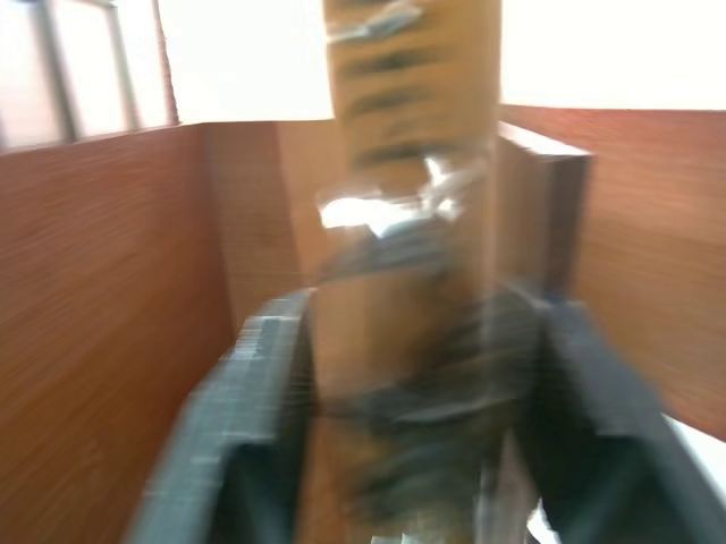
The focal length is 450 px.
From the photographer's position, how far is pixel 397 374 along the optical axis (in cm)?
7.1

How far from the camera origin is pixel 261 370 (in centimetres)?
6.7

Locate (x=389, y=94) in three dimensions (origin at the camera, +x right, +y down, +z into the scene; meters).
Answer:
(0.004, -0.025, 0.063)

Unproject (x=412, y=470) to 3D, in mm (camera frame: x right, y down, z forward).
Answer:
(8, 33, 75)

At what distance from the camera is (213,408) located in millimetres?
62

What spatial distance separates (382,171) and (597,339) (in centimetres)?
4.1

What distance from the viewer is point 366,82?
63 millimetres

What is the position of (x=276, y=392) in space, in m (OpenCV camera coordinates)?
(-0.012, 0.017, 0.063)

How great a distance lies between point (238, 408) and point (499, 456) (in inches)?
1.72

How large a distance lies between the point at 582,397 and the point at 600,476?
0.01 m

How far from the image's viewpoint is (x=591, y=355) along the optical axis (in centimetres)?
6.5

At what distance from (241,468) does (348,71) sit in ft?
0.18

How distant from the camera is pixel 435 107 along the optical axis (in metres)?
0.06

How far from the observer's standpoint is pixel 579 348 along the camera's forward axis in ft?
0.22

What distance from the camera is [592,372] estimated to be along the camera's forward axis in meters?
0.06

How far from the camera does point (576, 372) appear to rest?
0.206ft
